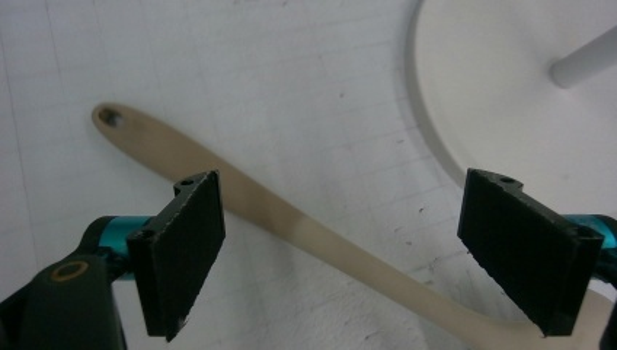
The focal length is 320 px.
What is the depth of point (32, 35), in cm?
16.5
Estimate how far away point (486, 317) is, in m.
0.168
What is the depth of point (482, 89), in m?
0.184
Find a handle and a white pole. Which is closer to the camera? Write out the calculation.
Handle: pixel (162, 149), depth ≈ 15.7 cm
White pole: pixel (592, 59), depth ≈ 18.2 cm
Depths: 15.7 < 18.2
Closer: handle
